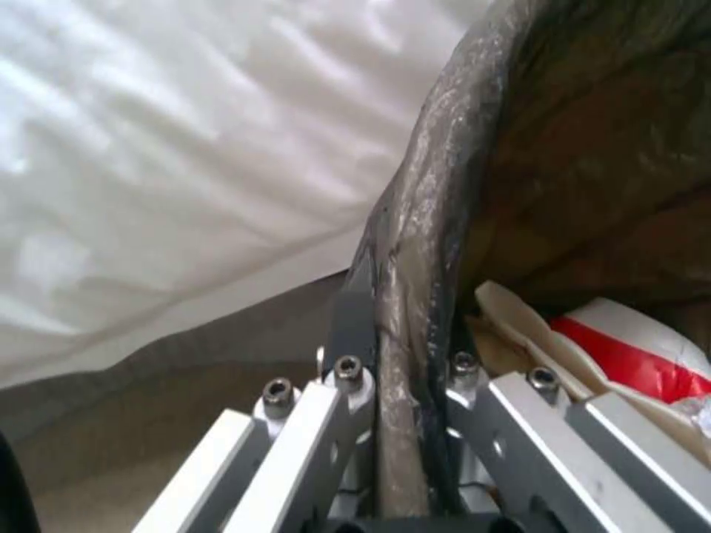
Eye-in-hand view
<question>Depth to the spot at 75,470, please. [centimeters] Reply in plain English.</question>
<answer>The spot at 75,470 lies at roughly 56.9 centimeters from the camera.</answer>
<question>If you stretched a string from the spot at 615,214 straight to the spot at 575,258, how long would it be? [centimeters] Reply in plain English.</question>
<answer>A string stretched from the spot at 615,214 to the spot at 575,258 would measure 3.2 centimeters.</answer>
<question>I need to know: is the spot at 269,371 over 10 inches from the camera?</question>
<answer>yes</answer>
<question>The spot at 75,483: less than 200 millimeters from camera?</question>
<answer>no</answer>
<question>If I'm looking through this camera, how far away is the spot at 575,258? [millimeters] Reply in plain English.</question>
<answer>The spot at 575,258 appears at a camera distance of 226 millimeters.</answer>
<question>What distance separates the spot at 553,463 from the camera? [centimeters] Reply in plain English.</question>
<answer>The z-distance from the camera to the spot at 553,463 is 7.0 centimeters.</answer>
